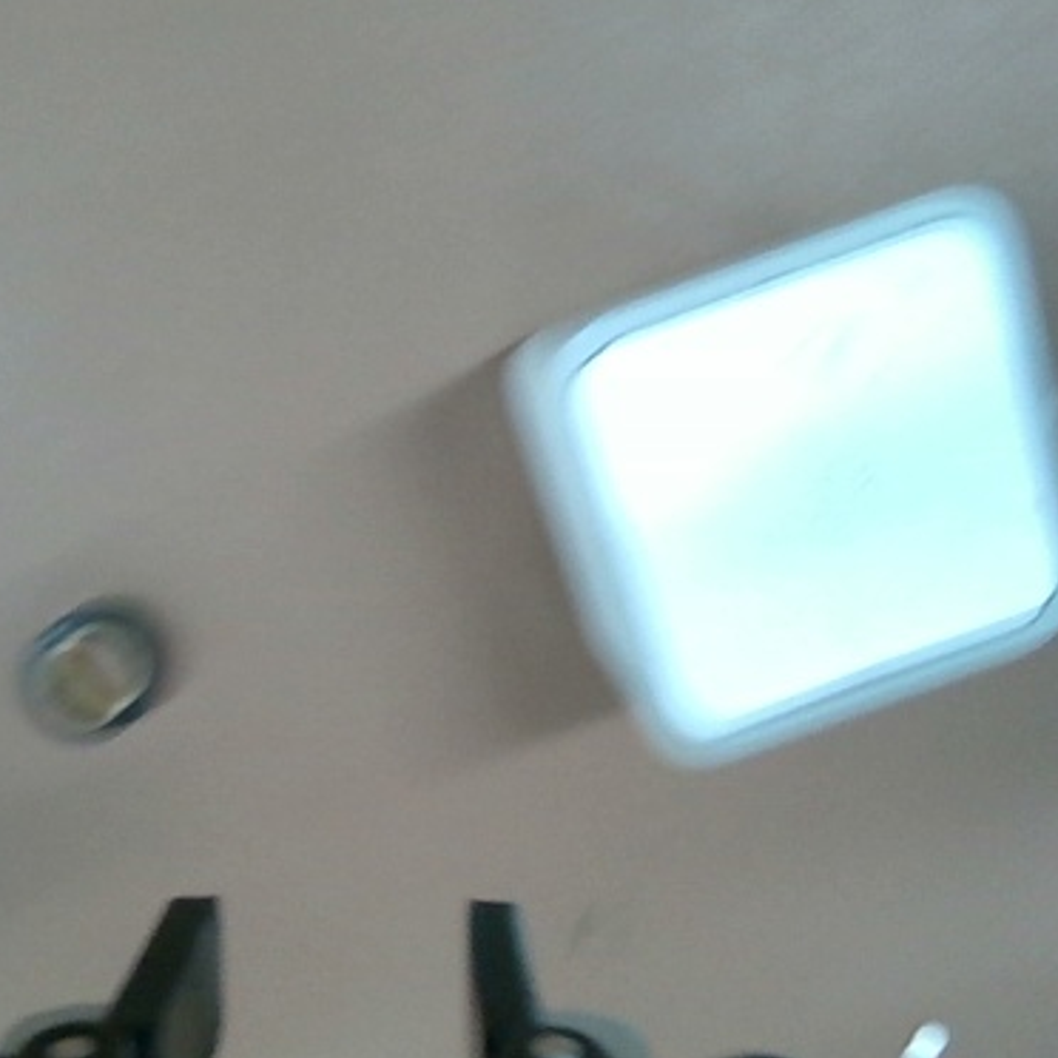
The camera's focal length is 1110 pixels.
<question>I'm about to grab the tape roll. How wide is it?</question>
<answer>6.8 cm</answer>
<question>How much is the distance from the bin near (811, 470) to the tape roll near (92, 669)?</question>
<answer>29.7 cm</answer>
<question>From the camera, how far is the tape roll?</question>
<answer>46.9 cm</answer>
